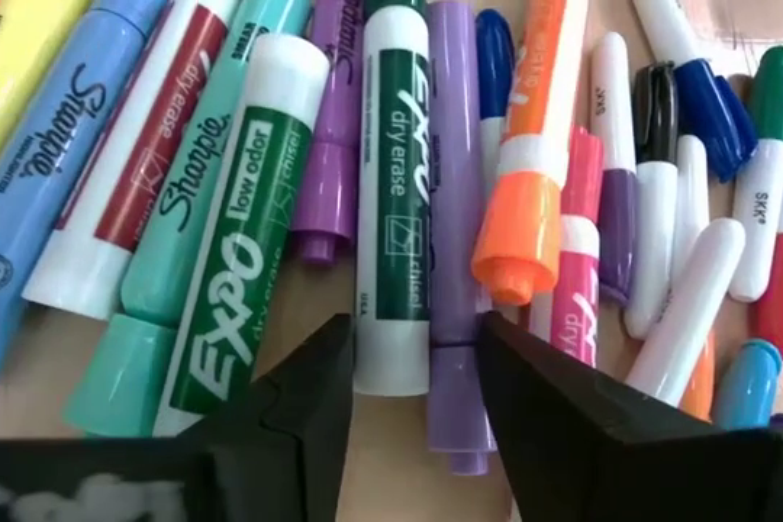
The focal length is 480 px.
**Question:** Compute the lateral displacement of the green-capped marker @ <760, 181> from the center of the fingertips.
A: 10.1 cm to the right
B: 10.1 cm to the left
**Answer:** A: 10.1 cm to the right

**Question:** Compute the lateral displacement of the orange cap @ <698, 393> from the center of the fingertips.
A: 6.9 cm to the left
B: 6.9 cm to the right
**Answer:** B: 6.9 cm to the right

**Question:** Compute the lateral displacement of the purple marker @ <457, 418> from the center of the fingertips. Use centimetres.
**Answer:** 0.6 cm to the right

**Question:** Compute the lateral displacement of the pink cap @ <586, 145> from the center of the fingertips.
A: 4.3 cm to the right
B: 4.3 cm to the left
**Answer:** A: 4.3 cm to the right

**Question:** What is the depth gap between the gripper fingertips and the green-capped marker @ <760, 181>, along the approach direction only?
A: 2.6 cm
B: 4.2 cm
C: 1.6 cm
D: 6.7 cm
**Answer:** B: 4.2 cm

**Question:** Going 4.6 cm along the direction the fingers point: short of the pink cap @ <586, 145> still?
A: Yes
B: No
**Answer:** B: No

